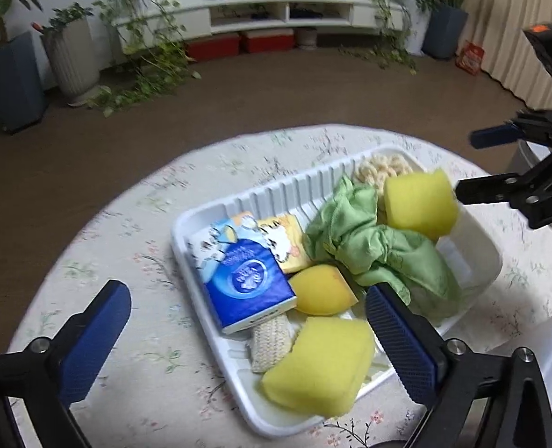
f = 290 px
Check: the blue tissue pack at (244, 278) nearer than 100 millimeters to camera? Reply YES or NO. NO
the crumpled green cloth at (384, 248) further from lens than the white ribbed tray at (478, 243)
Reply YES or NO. NO
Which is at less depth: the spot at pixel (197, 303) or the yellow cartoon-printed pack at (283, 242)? The spot at pixel (197, 303) is closer.
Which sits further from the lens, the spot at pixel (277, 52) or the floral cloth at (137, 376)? My answer is the spot at pixel (277, 52).
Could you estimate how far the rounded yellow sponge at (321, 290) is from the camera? I'd estimate 201 millimeters.
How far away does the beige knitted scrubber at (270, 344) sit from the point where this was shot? The beige knitted scrubber at (270, 344) sits about 189 millimeters away.
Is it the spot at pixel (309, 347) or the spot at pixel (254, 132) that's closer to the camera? The spot at pixel (309, 347) is nearer the lens.
